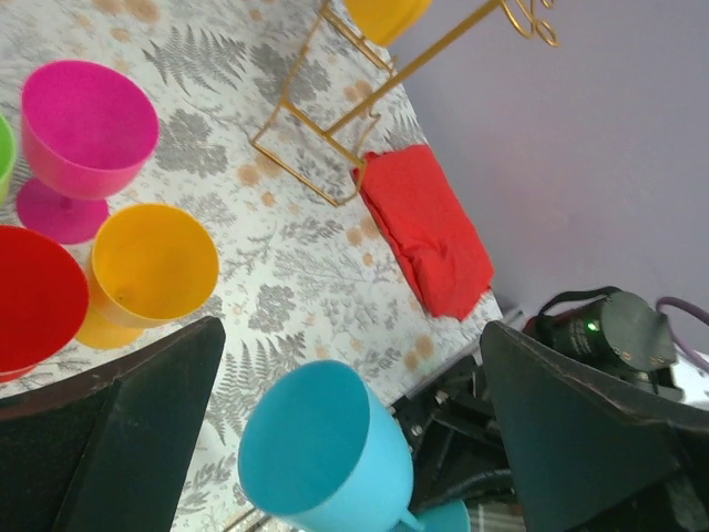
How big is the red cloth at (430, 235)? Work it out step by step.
Actual size ~ 30.3 cm
Endpoints: (385, 153), (471, 310)
Size in the image = sqrt((471 - 385)**2 + (310 - 153)**2) = 179 px
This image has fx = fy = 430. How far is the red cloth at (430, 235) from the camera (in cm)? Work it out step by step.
Distance = focal length * actual size / size in the image = 430 * 30.3 / 179 = 72.8 cm
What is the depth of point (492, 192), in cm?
84.0
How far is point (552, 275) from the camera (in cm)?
81.3
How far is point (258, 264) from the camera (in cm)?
52.8
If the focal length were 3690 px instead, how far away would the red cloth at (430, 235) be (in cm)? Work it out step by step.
Distance = focal length * actual size / size in the image = 3690 * 30.3 / 179 = 624.6 cm
